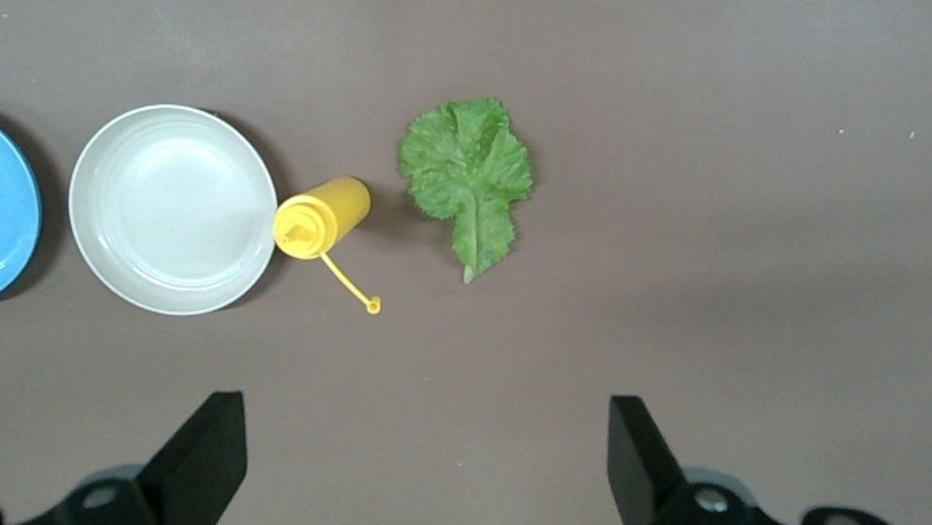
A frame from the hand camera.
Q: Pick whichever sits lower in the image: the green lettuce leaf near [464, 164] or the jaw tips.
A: The jaw tips.
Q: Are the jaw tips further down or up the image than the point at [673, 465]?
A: Up.
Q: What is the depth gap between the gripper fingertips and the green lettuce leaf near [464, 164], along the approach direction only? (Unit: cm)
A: ~40.9 cm.
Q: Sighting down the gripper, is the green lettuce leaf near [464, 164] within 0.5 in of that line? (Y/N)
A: N.
